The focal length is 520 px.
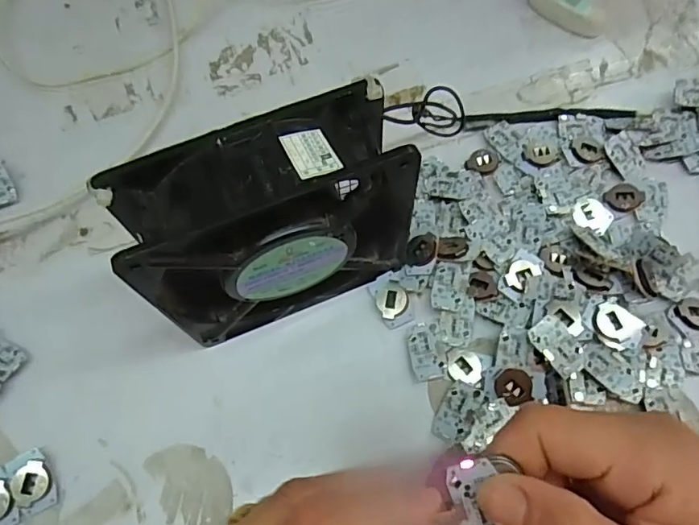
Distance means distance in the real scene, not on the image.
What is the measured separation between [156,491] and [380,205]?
0.599ft

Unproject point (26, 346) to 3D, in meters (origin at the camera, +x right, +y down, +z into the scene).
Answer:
(-0.178, 0.047, 0.285)

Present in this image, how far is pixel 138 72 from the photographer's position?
1.202 ft

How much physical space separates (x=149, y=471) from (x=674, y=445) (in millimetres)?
232

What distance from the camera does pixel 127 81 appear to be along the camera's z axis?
36.3 cm

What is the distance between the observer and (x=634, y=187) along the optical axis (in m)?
0.306

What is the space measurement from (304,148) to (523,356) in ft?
0.513

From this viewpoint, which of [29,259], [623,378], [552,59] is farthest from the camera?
[552,59]

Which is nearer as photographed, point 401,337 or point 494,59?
point 401,337

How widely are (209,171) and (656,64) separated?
324mm

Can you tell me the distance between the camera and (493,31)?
36.8 cm

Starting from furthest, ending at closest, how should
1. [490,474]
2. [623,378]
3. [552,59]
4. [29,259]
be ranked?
1. [552,59]
2. [29,259]
3. [623,378]
4. [490,474]

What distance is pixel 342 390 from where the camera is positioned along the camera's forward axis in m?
0.276

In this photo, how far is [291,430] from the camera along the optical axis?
26.9 cm

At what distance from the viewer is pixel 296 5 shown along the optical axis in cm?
38.5

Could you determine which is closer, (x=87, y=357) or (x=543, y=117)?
(x=87, y=357)

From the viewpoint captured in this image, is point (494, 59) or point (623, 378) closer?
point (623, 378)

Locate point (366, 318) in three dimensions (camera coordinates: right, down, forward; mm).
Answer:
(9, 31, 290)

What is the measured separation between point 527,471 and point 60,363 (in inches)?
9.63

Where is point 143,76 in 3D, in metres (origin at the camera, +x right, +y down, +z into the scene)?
(-0.145, -0.131, 0.364)

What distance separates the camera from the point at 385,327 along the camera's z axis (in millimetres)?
286

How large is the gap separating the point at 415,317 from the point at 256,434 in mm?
104

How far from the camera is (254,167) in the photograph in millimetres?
190
